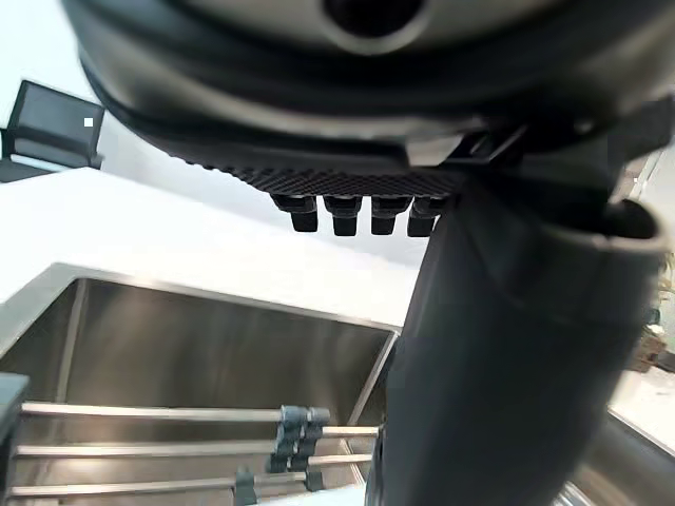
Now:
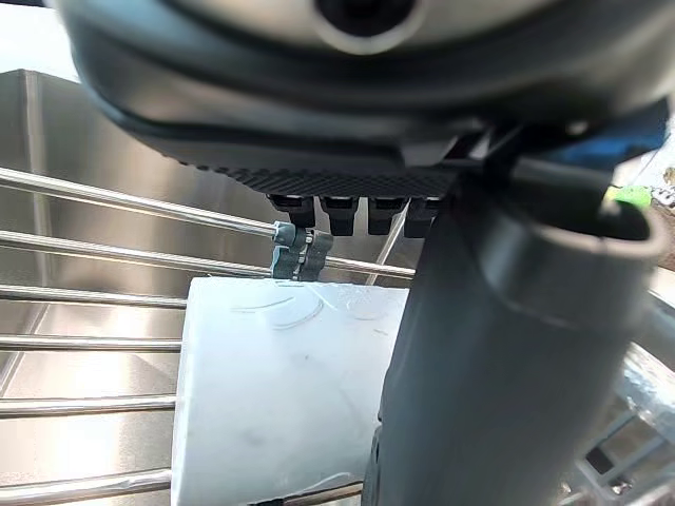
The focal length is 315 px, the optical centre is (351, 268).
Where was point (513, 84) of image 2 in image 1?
on the gripper
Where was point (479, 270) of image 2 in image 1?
on the gripper
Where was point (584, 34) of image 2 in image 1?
on the gripper
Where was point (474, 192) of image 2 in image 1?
on the gripper
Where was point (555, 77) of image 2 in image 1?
on the gripper
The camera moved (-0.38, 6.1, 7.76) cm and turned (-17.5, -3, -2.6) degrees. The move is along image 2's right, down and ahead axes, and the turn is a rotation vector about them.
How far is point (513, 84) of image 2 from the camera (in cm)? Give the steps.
Same point in image 1: it moves with the camera, so can't triangulate
Depth ~ 4.1 cm
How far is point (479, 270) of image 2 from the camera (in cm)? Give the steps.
Same point in image 1: it moves with the camera, so can't triangulate
Depth ~ 4.9 cm
